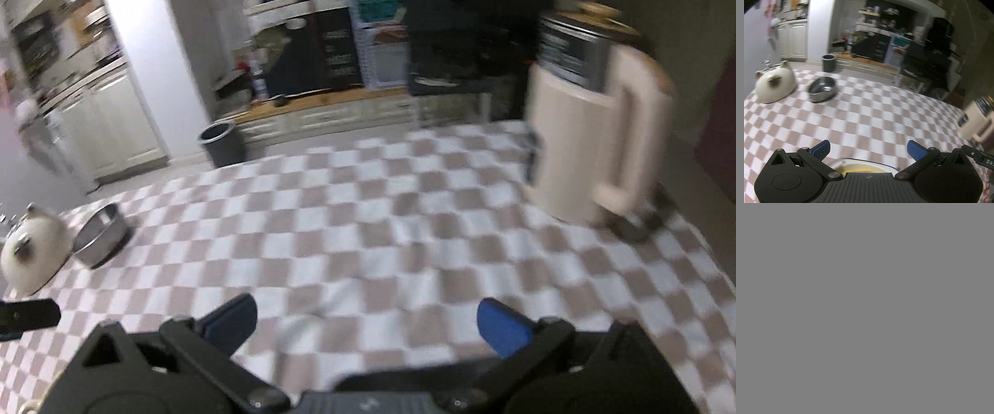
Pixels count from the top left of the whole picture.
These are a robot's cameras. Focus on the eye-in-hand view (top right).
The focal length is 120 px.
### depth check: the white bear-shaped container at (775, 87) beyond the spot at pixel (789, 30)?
No.

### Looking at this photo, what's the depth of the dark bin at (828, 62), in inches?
Around 64.1 in.

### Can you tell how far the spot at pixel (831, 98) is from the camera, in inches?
It's roughly 14.5 in from the lens.

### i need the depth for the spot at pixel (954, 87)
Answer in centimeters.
I'd estimate 183.8 cm.

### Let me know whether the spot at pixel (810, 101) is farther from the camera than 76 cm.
No.

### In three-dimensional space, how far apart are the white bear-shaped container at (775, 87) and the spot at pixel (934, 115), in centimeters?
60.4 cm or so.

